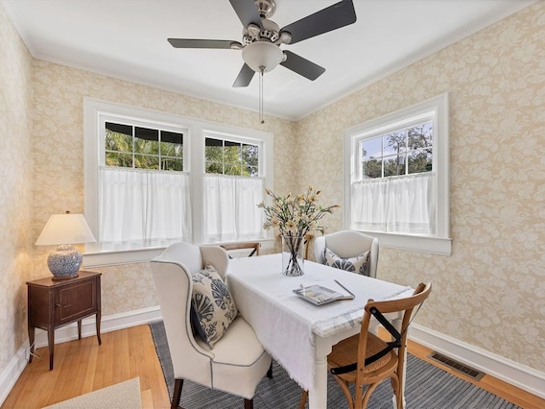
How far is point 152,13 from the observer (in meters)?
1.93

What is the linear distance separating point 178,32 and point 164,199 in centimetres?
177

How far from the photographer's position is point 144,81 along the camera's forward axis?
2.93m

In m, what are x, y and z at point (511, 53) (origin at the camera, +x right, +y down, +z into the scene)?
(1.80, -1.14, 1.93)

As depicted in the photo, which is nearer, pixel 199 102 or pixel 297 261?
pixel 297 261

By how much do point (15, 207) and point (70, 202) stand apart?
0.56 m

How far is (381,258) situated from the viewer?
2855mm

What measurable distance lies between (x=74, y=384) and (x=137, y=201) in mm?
1753

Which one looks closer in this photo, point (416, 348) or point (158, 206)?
point (416, 348)

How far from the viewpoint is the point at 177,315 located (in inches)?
54.0

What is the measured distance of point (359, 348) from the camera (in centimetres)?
113

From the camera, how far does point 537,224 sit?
1.81 metres

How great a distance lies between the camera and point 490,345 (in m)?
2.03

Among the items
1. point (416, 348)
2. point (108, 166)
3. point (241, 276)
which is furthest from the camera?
point (108, 166)

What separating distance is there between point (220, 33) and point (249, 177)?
1.96 meters

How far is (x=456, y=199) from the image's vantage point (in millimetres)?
2243

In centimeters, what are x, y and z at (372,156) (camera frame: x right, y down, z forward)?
(122, -59, 309)

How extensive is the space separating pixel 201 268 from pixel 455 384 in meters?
2.08

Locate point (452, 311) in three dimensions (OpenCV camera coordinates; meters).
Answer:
(1.59, 0.95, 2.25)

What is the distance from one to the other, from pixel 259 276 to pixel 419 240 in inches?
66.1

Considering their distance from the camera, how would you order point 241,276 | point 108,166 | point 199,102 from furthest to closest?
1. point 199,102
2. point 108,166
3. point 241,276

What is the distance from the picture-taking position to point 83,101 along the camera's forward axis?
263cm

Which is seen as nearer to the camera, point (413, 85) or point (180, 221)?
point (413, 85)
